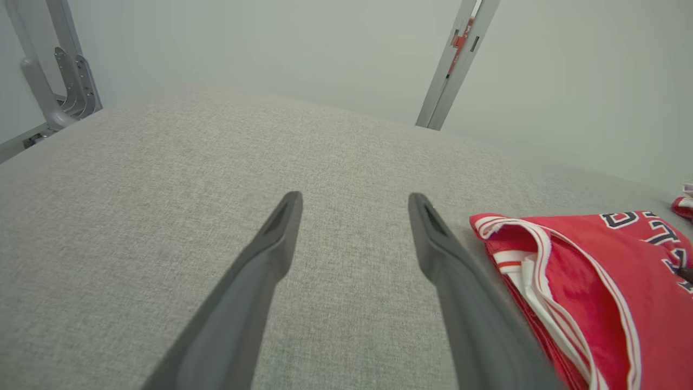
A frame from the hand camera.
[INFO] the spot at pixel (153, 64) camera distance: 714 millimeters
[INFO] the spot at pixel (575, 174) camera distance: 409 millimeters
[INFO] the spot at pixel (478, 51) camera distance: 633 millimeters
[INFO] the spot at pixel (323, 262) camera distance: 193 millimeters
